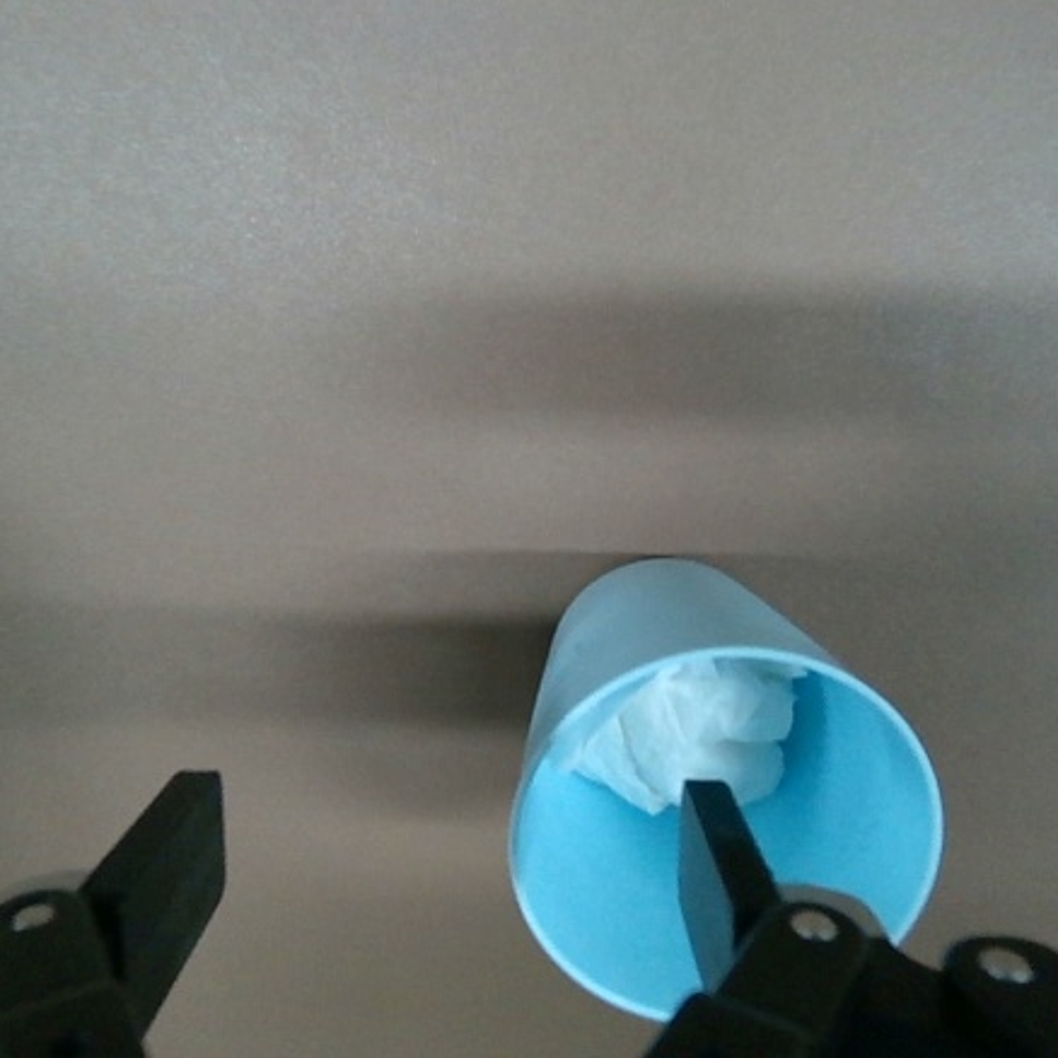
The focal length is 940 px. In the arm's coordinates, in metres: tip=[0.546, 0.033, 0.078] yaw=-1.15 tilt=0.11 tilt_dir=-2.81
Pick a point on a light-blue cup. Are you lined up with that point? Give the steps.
Light-blue cup: pixel (849, 822)
Going straight down, the gripper lands at: (473, 665)
Error right in the picture: about 0.080 m
Error up in the picture: about -0.013 m
Picture right, in the arm's axes = (cos(yaw), sin(yaw)) = (cos(-1.15), sin(-1.15)) = (0.408, -0.913)
Picture up, in the arm's axes = (-sin(yaw), cos(yaw)) = (0.913, 0.408)
Move = error right * picture right + error up * picture up = 0.080 * (0.408, -0.913) + (-0.013) * (0.913, 0.408) = (0.021, -0.078) m
Target = tip + move = (0.546, 0.033) + (0.021, -0.078) = (0.567, -0.045) m
Length of the move = sqrt(0.021^2 + (-0.078)^2) = 0.081 m
Lined up (within 0.02 m)? 0.081 >= 0.02, so no
